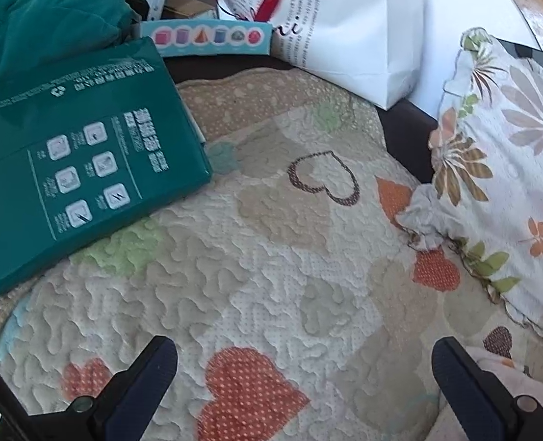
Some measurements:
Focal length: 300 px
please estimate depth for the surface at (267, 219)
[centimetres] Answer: 32.9cm
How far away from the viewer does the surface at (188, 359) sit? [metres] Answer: 0.210m
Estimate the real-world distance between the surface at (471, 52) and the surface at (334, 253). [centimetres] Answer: 44.3cm
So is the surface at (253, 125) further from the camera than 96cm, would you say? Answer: no
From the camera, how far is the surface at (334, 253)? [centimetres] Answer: 33.2cm
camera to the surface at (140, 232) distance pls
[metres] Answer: 0.265m
